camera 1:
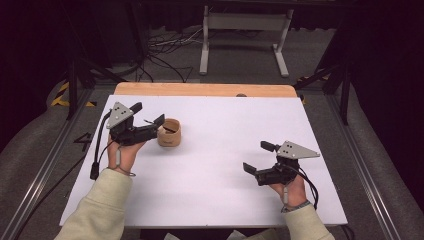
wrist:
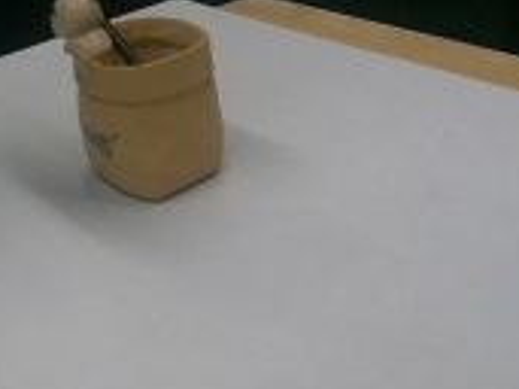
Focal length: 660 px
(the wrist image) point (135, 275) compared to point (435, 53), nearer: point (135, 275)
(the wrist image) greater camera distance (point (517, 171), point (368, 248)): point (517, 171)
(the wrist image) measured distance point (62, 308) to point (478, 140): 25.2 centimetres
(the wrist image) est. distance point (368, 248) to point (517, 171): 10.6 centimetres
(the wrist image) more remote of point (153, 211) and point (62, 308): point (153, 211)
